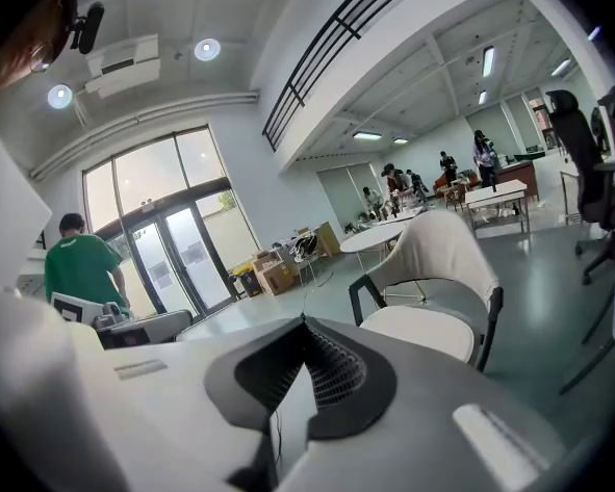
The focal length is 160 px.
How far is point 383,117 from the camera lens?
296.7 cm

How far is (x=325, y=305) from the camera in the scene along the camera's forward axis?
1807 mm

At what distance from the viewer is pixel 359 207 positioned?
5.20m

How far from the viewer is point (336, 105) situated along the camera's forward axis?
1819 millimetres

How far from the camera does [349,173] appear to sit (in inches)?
200.01

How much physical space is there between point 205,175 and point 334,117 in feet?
10.14

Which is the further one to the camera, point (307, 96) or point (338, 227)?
point (338, 227)

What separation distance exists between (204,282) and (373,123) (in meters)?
5.38

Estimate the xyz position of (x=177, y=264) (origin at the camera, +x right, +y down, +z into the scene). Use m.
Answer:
(-2.739, 0.419, 2.778)

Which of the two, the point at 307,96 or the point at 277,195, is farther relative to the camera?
the point at 277,195

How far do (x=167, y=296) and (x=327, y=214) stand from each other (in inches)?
174.07

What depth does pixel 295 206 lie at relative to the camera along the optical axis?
12.890 ft

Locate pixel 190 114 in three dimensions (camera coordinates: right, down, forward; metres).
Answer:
(-2.945, -3.253, 2.665)

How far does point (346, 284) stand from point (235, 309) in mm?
2187

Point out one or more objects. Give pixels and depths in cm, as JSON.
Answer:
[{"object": "chair", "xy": [450, 251], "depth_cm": 45.4}]

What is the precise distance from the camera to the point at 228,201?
3.43 meters

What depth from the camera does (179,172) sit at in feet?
9.38
